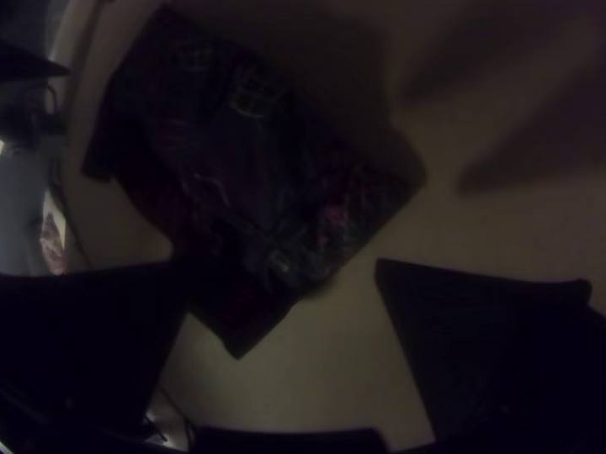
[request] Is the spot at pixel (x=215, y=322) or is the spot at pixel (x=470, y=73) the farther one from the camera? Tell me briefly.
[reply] the spot at pixel (x=215, y=322)
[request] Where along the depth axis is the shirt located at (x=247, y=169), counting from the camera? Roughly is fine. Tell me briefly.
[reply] Estimated at 5 inches.
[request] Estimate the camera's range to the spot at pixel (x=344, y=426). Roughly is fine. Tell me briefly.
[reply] Estimated at 8 inches.
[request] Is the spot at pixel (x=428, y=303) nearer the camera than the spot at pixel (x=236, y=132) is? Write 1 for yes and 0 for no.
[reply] 1
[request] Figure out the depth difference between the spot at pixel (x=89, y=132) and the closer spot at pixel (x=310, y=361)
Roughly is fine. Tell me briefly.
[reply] It's 4 inches deeper.
